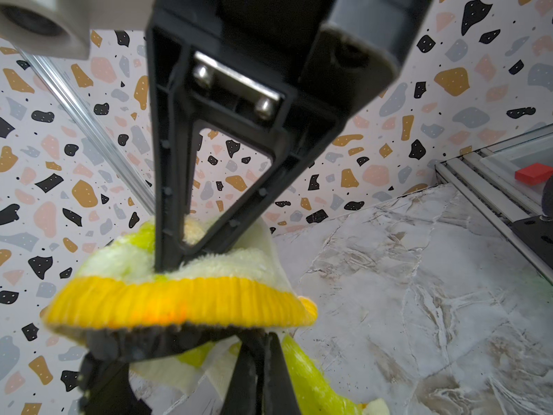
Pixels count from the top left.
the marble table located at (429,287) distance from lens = 35.3cm.
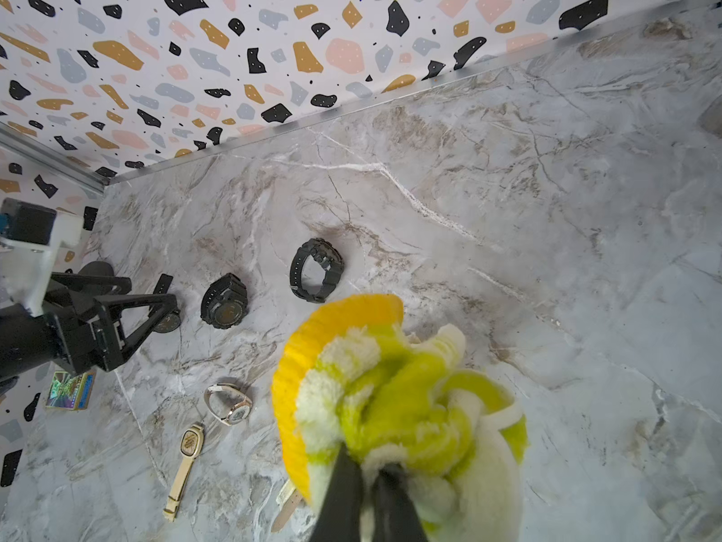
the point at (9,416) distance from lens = 61.1cm.
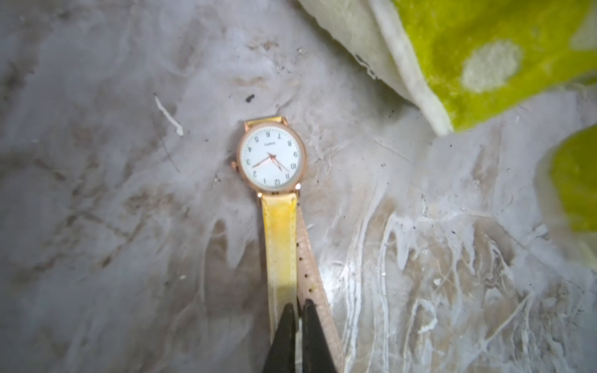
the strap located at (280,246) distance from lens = 9.4cm.
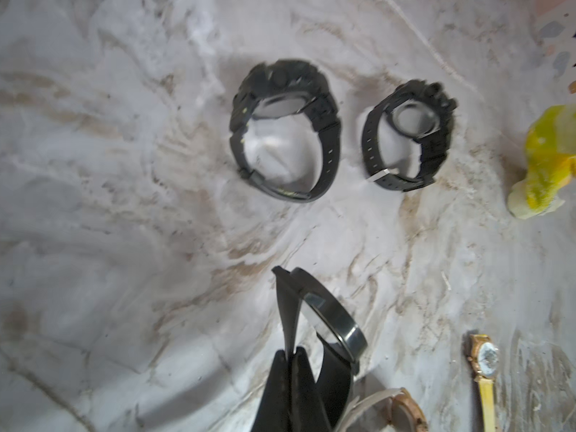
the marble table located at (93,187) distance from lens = 12.6cm.
